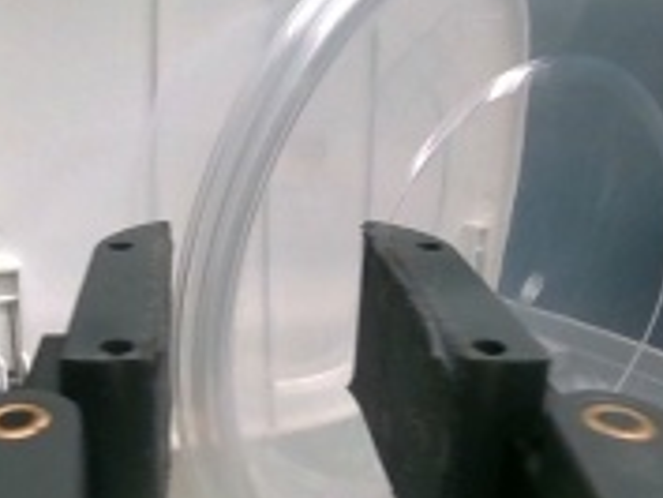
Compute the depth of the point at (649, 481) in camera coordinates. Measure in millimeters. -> It's roughly 64 mm from the lens.
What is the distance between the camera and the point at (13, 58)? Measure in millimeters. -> It's about 174 mm away.
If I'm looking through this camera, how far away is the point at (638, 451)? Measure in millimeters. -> About 67 mm from the camera.
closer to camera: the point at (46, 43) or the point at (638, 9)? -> Going with the point at (638, 9).
